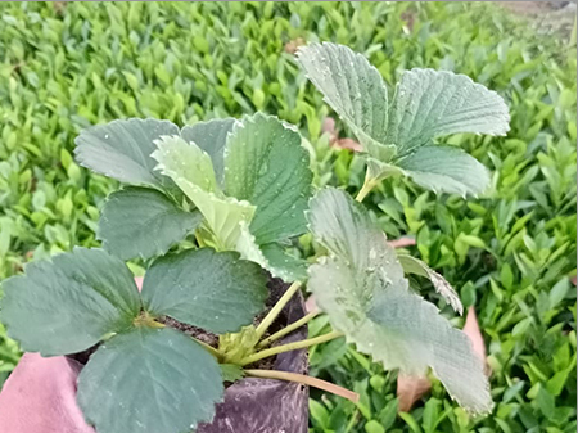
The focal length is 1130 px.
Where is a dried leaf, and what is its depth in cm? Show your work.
Pixel: (423, 383)
Endpoints: (398, 405), (481, 332)
Apparent span = √((481 - 398)² + (405 - 332)²) = 111 px
Physical span ≈ 6.0 cm
Distance from the camera = focal length × physical span / apparent span = 1130 × 6.0 / 111 = 61.1 cm
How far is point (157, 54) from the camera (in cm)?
84.2
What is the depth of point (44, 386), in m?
0.483
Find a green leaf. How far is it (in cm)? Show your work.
Pixel: (385, 303)
Endpoints: (311, 203), (481, 411)
Apparent span = √((481 - 311)² + (411 - 203)²) = 269 px
Physical span ≈ 8.6 cm
Distance from the camera = focal length × physical span / apparent span = 1130 × 8.6 / 269 = 36.1 cm
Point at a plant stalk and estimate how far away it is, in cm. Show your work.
Pixel: (305, 382)
Endpoints: (244, 370), (359, 396)
Apparent span = √((359 - 244)² + (396 - 370)²) = 118 px
Physical span ≈ 4.6 cm
Distance from the camera = focal length × physical span / apparent span = 1130 × 4.6 / 118 = 44.1 cm
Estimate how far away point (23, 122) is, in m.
0.814
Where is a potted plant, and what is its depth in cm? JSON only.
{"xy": [251, 287], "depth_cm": 39.2}
